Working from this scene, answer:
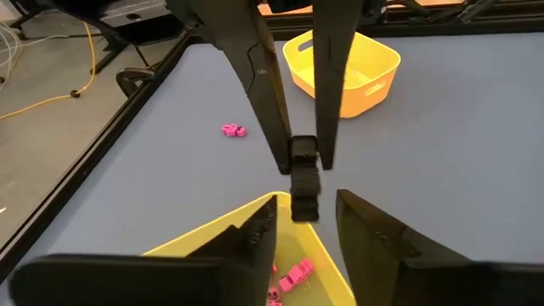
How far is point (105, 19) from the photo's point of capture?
0.124 m

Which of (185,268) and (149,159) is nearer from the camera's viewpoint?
(185,268)

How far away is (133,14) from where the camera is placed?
124 millimetres

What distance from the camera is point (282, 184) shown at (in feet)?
1.052

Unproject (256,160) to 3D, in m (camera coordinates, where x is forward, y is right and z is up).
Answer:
(0.352, -0.023, -0.006)

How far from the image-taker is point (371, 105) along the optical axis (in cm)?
36.4

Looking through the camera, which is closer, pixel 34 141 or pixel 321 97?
pixel 321 97

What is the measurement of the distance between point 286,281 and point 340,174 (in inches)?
5.25

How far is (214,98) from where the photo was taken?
0.453m

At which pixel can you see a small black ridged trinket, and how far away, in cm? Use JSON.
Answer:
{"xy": [303, 174], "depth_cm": 10.7}

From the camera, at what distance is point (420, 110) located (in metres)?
0.357

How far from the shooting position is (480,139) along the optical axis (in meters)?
0.312

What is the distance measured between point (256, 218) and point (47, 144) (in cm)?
239.6

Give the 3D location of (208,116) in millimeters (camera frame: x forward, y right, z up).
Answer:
(425, -101, 60)

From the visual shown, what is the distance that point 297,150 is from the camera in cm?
11.0

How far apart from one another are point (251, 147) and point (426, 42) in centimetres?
34.1

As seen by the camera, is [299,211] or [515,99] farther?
[515,99]

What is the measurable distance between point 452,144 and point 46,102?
9.549ft
